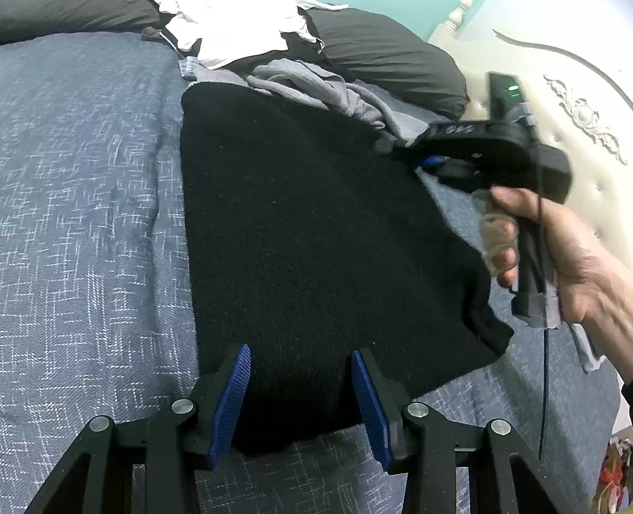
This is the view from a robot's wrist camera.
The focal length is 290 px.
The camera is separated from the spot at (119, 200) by 17 centimetres.
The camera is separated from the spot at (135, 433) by 6 centimetres.
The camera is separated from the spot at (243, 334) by 12 centimetres.
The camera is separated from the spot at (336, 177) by 21 centimetres.
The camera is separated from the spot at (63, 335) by 10 centimetres.
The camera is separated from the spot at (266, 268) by 14 centimetres.
